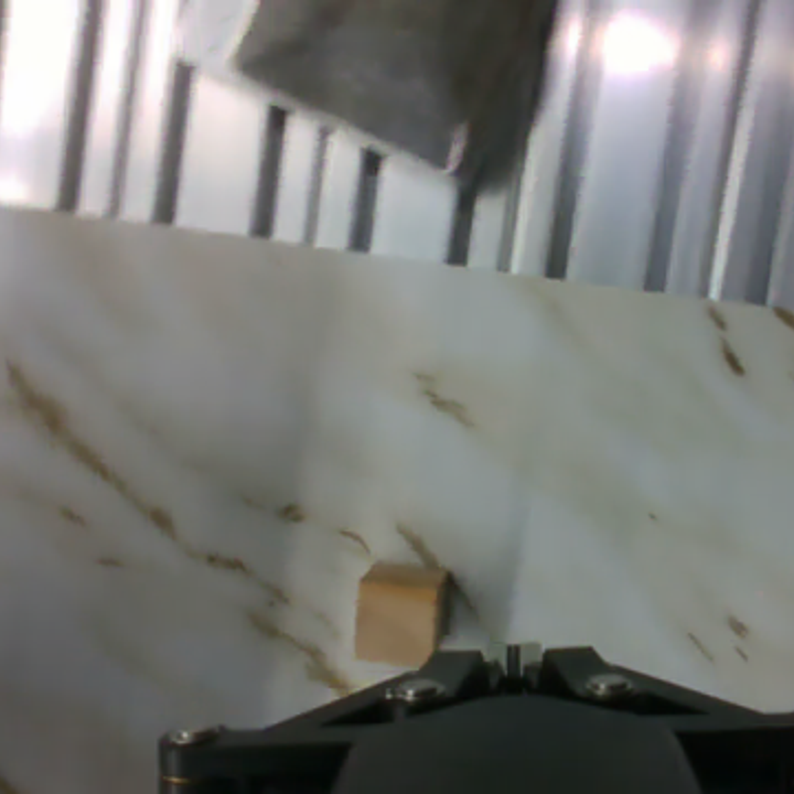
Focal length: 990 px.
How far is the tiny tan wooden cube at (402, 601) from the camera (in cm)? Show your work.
Actual size ≈ 3.7 cm
Opposite edges: (396, 662), (407, 566)
Apparent size = √((407 − 396)² + (662 − 566)²) = 97 px
Distance = focal length × actual size / apparent size = 990 × 3.7 / 97 = 37.8 cm
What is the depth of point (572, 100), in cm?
39.3
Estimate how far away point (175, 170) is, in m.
0.40
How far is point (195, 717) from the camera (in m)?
0.41
